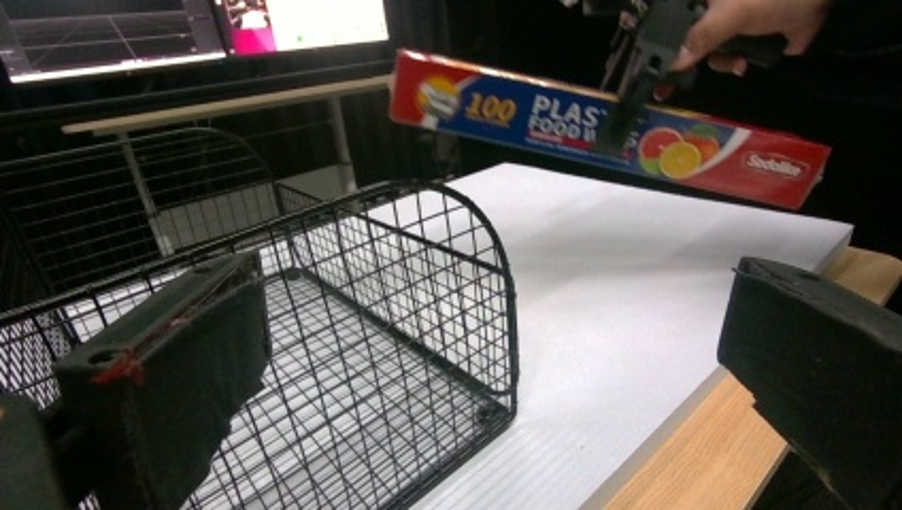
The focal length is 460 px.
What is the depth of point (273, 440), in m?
0.281
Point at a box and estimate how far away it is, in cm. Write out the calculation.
Location: (532, 111)
Endpoints: (395, 83), (818, 178)
Apparent size = sqrt((818 - 395)^2 + (178 - 83)^2) = 434 px
Real size: about 34.1 cm
Depth = focal length * real size / apparent size = 460 * 34.1 / 434 = 36.1 cm
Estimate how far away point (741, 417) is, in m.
0.290
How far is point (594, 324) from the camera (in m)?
0.367
